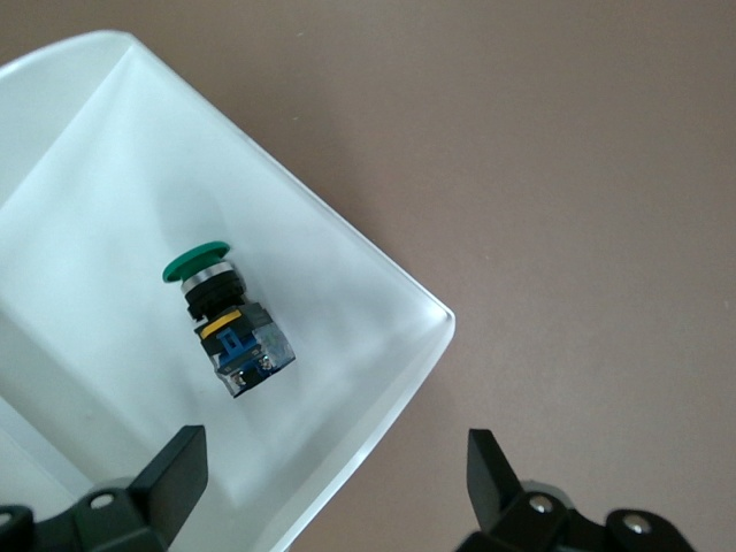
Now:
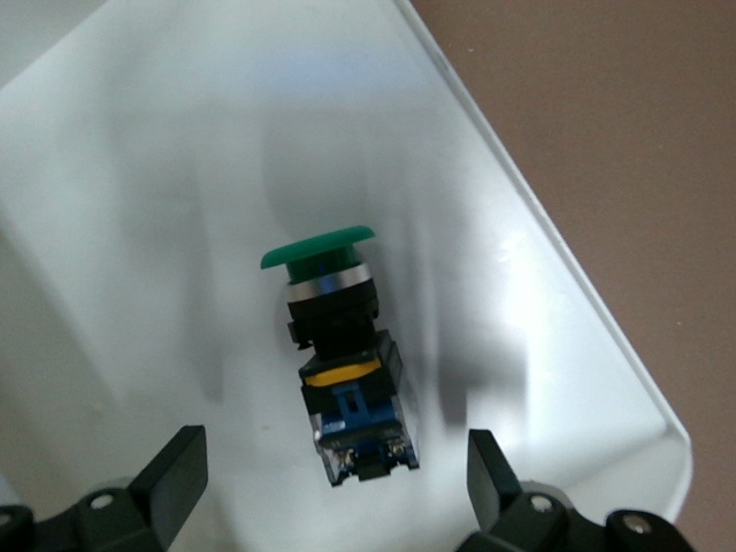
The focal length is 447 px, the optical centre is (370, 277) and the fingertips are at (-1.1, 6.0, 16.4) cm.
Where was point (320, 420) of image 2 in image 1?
[217, 359]
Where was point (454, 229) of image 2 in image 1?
[281, 230]
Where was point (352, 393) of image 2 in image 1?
[228, 335]
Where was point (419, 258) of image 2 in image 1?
[267, 253]
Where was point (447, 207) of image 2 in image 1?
[273, 219]
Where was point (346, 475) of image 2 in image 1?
[244, 390]
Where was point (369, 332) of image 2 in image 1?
[238, 301]
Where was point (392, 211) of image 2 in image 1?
[243, 229]
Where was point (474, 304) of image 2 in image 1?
[307, 272]
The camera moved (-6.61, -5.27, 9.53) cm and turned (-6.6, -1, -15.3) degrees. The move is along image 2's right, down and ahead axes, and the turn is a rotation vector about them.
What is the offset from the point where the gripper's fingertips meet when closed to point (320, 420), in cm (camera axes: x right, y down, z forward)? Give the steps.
Same point in image 1: (217, 359)
Lens distortion: small
Corrected for the turn = (217, 359) rotated by (6.6, 1, 15.3) degrees = (218, 266)
Shift in y = 266 - 420 = -154 px
Pixels from centre = 266 - 277 = -11 px
Depth = (focal length × move down - pixels from centre × move ahead) / shift = (447 × (-5.27) - (-11) × 9.53) / (-154) = (-2355.69 - (-104.83)) / (-154) = -2250.86 / (-154) = 14.6 cm
Right of the camera = (x - centre x) × depth / focal length = (320 - 370) × 14.6 / 447 = -1.6 cm
Down from the camera = (y - centre y) × depth / focal length = (420 - 277) × 14.6 / 447 = 4.7 cm
From the fingertips = (right, down, depth) - fingertips = (-1.6, 4.7, 14.6) - (-1.1, 6.0, 16.4) = (-0.5, -1.3, -1.8) cm
Is that point where the fingertips would close? maybe
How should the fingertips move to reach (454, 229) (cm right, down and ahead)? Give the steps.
Same point in image 1: (281, 230)
Lens distortion: small
Corrected for the turn = (281, 230) rotated by (6.6, 1, 15.3) degrees = (310, 156)
Shift in x = 310 - 454 = -144 px
Pixels from centre = 310 - 370 = -60 px
Depth = (focal length × move right - pixels from centre × move ahead) / shift = (447 × (-6.61) - (-60) × 9.53) / (-144) = (-2954.67 - (-571.8)) / (-144) = -2382.87 / (-144) = 16.5 cm
Right of the camera = (x - centre x) × depth / focal length = (454 - 370) × 16.5 / 447 = 3.1 cm
Down from the camera = (y - centre y) × depth / focal length = (229 - 277) × 16.5 / 447 = -1.8 cm
From the fingertips = (right, down, depth) - fingertips = (3.1, -1.8, 16.5) - (-1.1, 6.0, 16.4) = (4.2, -7.8, 0.1) cm
Is that point where the fingertips would close? no
